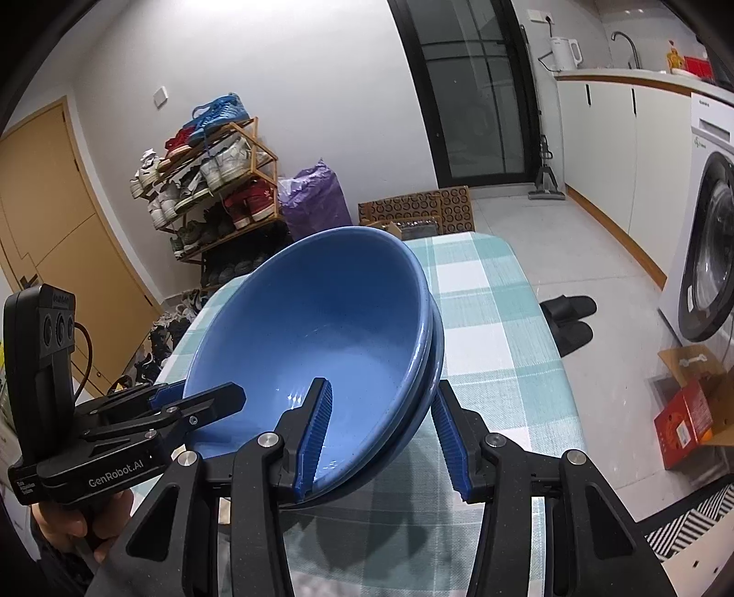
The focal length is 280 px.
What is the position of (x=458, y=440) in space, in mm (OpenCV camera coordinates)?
(24, 38, 79)

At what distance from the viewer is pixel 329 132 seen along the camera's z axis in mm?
978

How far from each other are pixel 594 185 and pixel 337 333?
1.724 m

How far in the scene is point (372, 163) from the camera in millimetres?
1073

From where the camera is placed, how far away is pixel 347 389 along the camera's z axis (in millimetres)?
191

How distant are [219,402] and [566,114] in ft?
6.720

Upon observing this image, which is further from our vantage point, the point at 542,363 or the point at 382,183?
the point at 382,183

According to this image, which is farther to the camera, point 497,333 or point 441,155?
point 441,155

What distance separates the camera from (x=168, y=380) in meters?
0.430

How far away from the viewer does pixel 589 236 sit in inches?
44.80

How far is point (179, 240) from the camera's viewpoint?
1.091 meters

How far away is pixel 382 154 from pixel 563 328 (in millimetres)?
964

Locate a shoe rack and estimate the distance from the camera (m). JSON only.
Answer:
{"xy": [207, 184], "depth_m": 0.884}

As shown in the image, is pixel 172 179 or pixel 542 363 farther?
pixel 172 179

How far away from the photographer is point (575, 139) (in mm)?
1139

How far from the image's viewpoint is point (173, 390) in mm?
154

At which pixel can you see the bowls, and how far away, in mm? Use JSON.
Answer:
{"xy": [321, 331], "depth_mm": 215}

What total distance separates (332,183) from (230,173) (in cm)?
41.2

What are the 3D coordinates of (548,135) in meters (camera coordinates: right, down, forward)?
(1.093, -1.186, 1.295)

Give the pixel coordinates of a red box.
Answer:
(688, 418)
